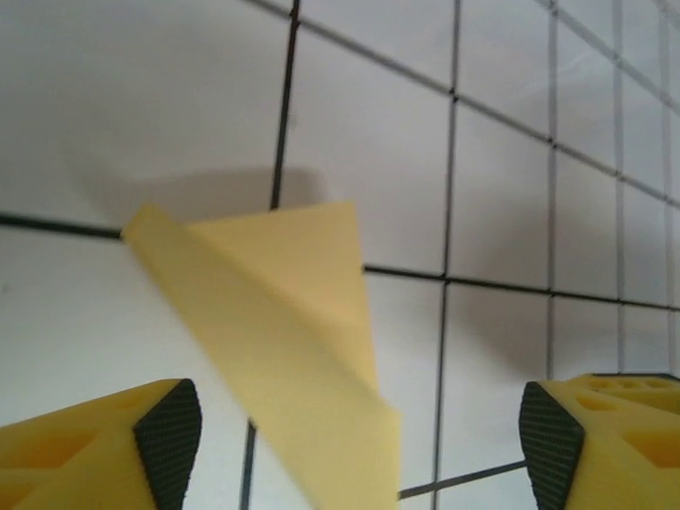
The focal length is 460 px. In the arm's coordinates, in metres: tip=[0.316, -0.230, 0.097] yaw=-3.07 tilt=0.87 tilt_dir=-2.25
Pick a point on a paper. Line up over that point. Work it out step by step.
Paper: at (292, 355)
Going straight down, the gripper lands at: (204, 356)
Offset right in the image ≈ 0.033 m
Offset up in the image ≈ -0.002 m
Image right, in the arm's axes = (cos(yaw), sin(yaw)) = (cos(-3.07), sin(-3.07)) = (-0.997, -0.072)
Image up, in the arm's axes = (-sin(yaw), cos(yaw)) = (0.072, -0.997)
Move = offset right × image right + offset up × image up = 0.033 × (-0.997, -0.072) + (-0.002) × (0.072, -0.997) = (-0.033, 0.000) m
Target = tip + move = (0.316, -0.230) + (-0.033, 0.000) = (0.283, -0.230) m
Length of the move = √((-0.033)² + 0.000²) = 0.033 m
Lined up before the move (within 0.02 m)? 0.033 ≥ 0.02, so no
